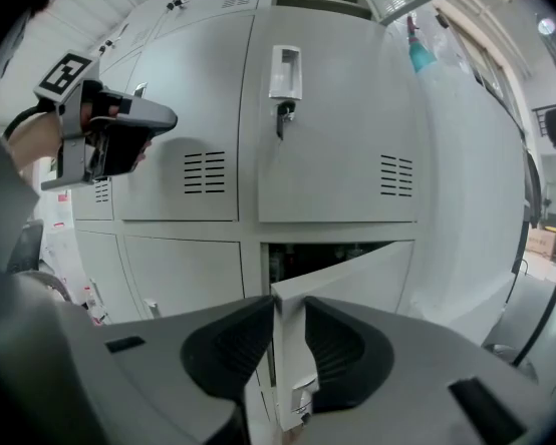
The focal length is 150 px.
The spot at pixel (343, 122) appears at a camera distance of 171 millimetres.
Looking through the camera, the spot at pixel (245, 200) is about 207 millimetres away.
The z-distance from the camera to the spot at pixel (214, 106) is 187 millimetres.
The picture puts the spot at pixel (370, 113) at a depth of 168 millimetres.
